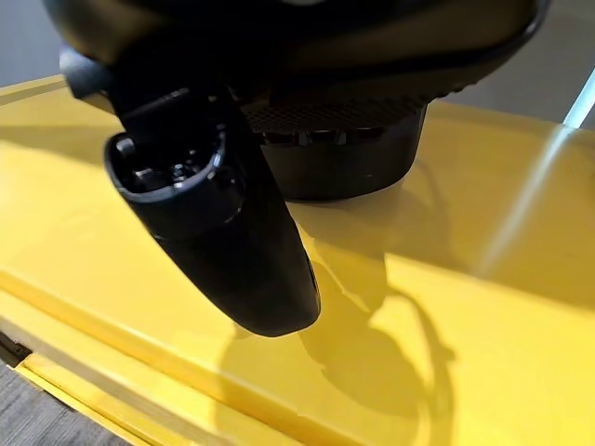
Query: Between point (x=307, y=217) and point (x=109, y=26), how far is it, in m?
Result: 0.153 meters.
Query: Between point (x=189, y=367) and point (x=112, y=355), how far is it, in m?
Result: 0.038 meters.
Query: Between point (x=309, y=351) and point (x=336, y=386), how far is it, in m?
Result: 0.017 meters.
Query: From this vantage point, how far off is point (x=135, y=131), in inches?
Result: 2.0 inches.
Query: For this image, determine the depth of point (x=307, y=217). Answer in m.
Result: 0.190 meters.
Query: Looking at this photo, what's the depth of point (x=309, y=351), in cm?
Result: 12.3 centimeters.
